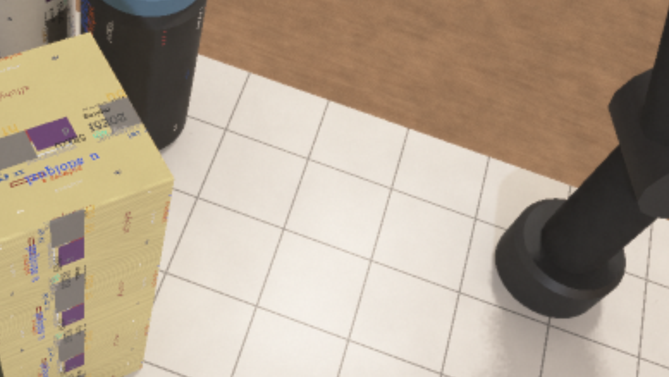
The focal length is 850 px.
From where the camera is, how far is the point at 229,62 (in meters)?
1.849

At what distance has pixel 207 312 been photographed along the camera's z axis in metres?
0.488

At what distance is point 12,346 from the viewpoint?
1.131 feet

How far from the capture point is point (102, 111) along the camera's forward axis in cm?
31.2

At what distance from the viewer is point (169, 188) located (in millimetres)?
309
